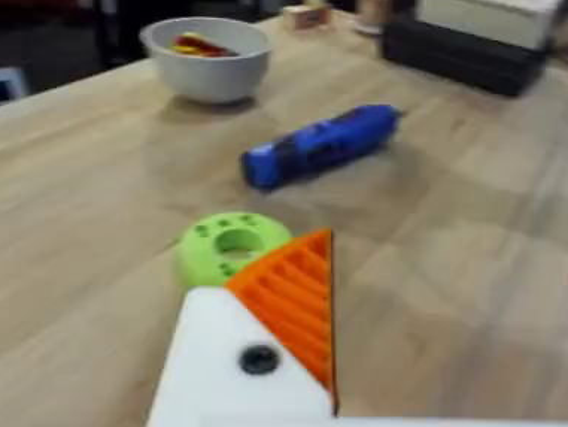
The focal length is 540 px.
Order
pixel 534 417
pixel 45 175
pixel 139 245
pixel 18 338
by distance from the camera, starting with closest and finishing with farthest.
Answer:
pixel 534 417
pixel 18 338
pixel 139 245
pixel 45 175

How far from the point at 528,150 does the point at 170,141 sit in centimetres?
41.4

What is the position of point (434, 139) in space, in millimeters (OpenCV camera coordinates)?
(179, -88, 635)

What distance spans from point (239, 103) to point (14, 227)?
1.031 ft

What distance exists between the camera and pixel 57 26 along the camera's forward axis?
354.8 centimetres

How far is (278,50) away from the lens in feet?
2.803

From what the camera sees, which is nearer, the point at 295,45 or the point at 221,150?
the point at 221,150

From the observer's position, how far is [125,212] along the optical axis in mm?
482

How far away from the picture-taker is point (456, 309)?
40.3cm

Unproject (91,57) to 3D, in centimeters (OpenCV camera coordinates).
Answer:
(-106.8, -86.9, 315.2)

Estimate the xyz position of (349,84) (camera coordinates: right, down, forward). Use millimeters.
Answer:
(93, -180, 759)

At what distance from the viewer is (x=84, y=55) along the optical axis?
316.5 cm

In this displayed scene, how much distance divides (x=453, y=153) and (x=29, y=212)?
0.435 m

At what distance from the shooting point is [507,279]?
436 mm

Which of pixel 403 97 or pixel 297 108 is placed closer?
pixel 297 108

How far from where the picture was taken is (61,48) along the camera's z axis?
323.0cm

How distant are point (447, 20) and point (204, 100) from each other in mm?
407

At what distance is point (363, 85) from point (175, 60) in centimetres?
27.5

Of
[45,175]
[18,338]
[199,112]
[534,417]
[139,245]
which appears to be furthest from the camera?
[199,112]

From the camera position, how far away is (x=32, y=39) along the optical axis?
130.41 inches

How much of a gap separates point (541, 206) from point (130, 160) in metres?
0.415

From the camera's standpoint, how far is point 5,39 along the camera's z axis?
3279mm

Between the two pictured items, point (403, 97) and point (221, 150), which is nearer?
point (221, 150)
